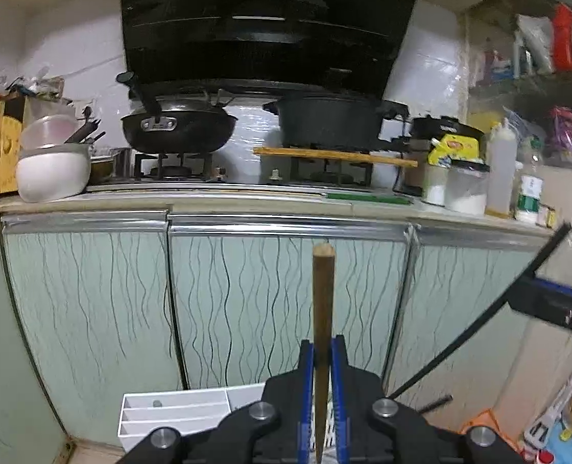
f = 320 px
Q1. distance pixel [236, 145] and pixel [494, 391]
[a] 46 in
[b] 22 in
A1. a

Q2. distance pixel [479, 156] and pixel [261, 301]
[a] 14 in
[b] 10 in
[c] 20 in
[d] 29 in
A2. d

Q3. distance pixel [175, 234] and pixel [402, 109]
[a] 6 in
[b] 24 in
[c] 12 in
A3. b

